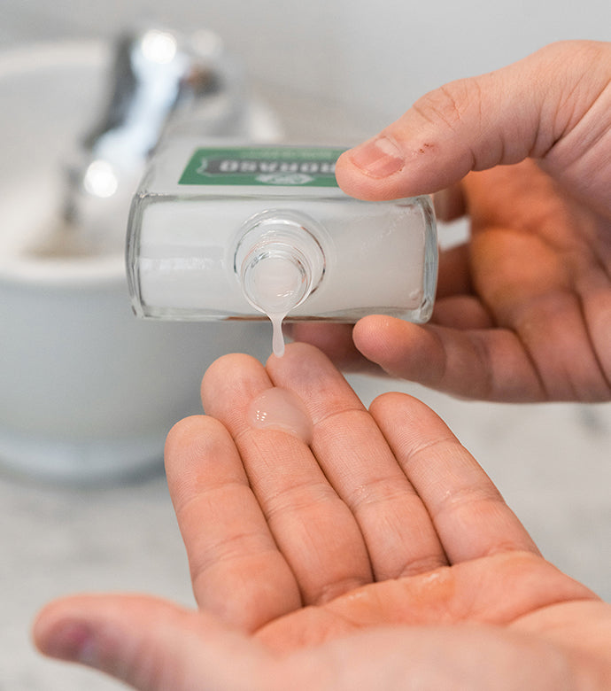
estimated depth of the beard balm bottle at (273,240) - 22 centimetres.
